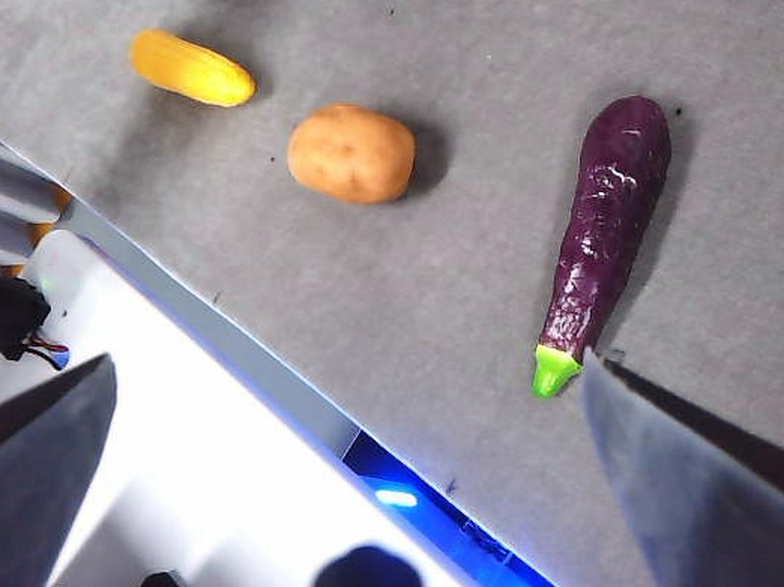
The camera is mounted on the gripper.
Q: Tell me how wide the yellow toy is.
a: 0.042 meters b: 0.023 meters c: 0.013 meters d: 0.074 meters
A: a: 0.042 meters
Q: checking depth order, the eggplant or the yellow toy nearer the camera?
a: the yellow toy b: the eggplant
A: b: the eggplant
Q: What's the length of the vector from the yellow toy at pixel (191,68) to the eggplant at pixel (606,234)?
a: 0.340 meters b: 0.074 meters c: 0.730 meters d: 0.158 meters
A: a: 0.340 meters
